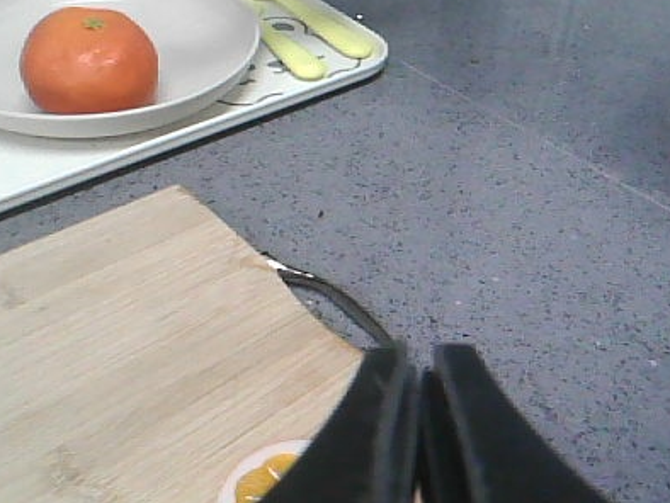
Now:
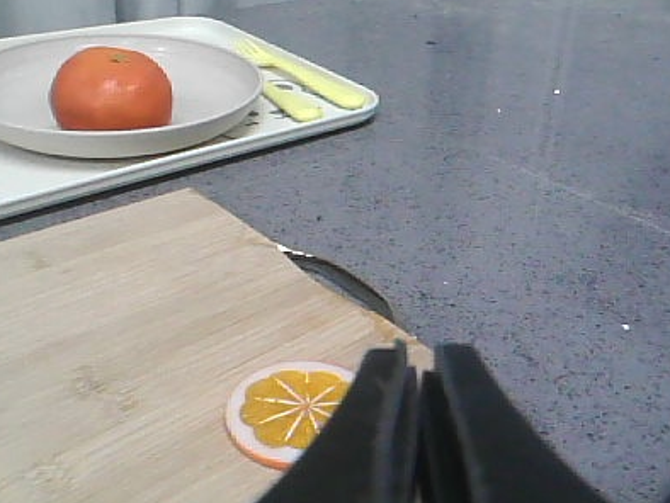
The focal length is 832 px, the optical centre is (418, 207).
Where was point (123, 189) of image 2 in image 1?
[107, 176]
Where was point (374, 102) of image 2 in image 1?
[383, 53]
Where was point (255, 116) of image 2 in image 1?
[252, 71]
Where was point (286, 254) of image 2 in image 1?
[283, 276]
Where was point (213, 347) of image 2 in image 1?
[201, 417]
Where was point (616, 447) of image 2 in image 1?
out of view
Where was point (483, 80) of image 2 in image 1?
[504, 12]
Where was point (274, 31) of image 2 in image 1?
out of view
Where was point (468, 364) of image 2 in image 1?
on the gripper
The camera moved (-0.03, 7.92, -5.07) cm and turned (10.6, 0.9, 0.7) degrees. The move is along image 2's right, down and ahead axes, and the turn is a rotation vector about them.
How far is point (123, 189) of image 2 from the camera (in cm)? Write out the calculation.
In image 1: (107, 176)
Lens distortion: small
With the camera's turn undone = (107, 176) rotated by (-10.6, -0.9, -0.7) degrees = (89, 335)
Parallax in y = 335 − 189 = 146 px
Pixels from centre = 335 − 207 = 128 px
Depth = (focal length × move down − pixels from centre × move ahead) / parallax = (832 × 7.92 − 128 × (-5.07)) / 146 = (6589.44 − (-648.96)) / 146 = 7238.4 / 146 = 49.6 cm
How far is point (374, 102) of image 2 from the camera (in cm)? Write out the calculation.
In image 1: (383, 53)
Lens distortion: small
With the camera's turn undone = (383, 53) rotated by (-10.6, -0.9, -0.7) degrees = (370, 209)
Parallax in y = 209 − 102 = 107 px
Pixels from centre = 209 − 207 = 2 px
Depth = (focal length × move down − pixels from centre × move ahead) / parallax = (832 × 7.92 − 2 × (-5.07)) / 107 = (6589.44 − (-10.14)) / 107 = 6599.58 / 107 = 61.7 cm
